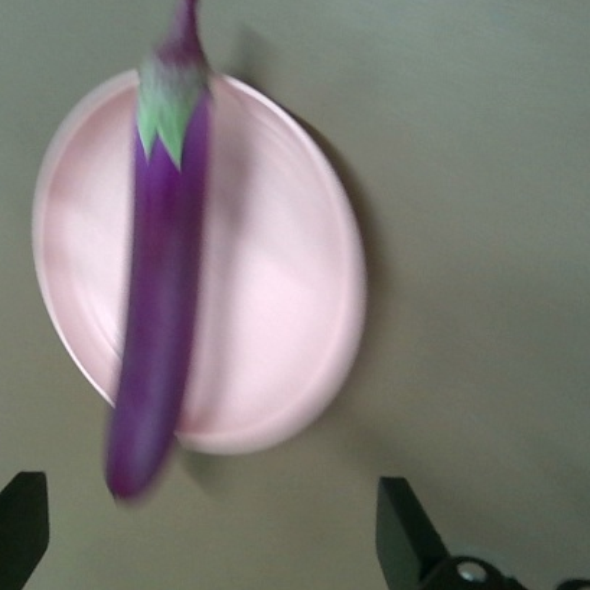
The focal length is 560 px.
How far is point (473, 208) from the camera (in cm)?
24.0
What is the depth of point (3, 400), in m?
0.423
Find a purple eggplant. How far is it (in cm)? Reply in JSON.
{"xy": [175, 100], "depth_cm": 23.4}
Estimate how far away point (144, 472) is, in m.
0.293
